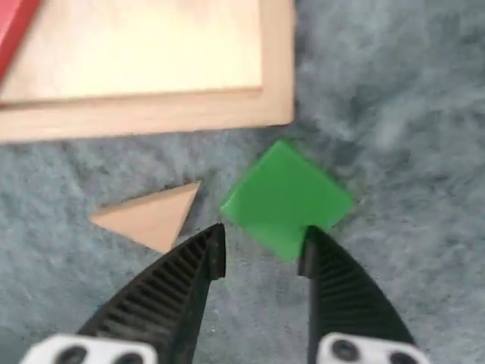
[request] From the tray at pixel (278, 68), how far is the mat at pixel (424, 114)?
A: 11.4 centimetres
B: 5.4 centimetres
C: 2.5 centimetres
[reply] B: 5.4 centimetres
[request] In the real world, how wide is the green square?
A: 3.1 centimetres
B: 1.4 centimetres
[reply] A: 3.1 centimetres
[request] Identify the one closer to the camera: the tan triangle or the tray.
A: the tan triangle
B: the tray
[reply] B: the tray
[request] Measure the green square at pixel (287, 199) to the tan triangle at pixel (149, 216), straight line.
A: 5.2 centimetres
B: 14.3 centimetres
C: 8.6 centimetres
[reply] A: 5.2 centimetres
